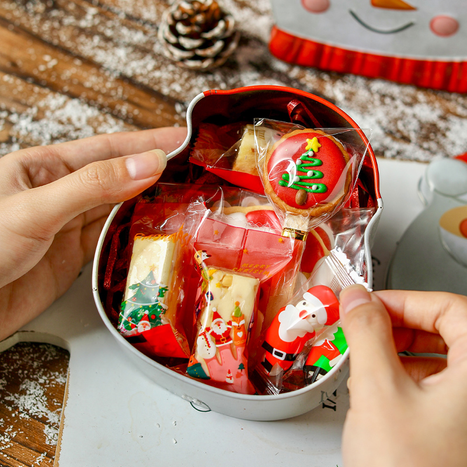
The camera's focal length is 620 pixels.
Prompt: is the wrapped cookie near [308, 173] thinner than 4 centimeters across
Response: no

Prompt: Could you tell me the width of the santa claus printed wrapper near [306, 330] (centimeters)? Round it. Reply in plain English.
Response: To grasp the santa claus printed wrapper near [306, 330], the gripper must open about 4 centimeters.

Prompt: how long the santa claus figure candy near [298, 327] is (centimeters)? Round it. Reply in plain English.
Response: At its longest, the santa claus figure candy near [298, 327] measures roughly 5 centimeters.

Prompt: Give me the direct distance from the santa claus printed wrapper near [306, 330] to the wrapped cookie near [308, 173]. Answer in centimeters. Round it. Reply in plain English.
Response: The estimated distance from the wrapped cookie near [308, 173] to the santa claus printed wrapper near [306, 330] is 8 centimeters.

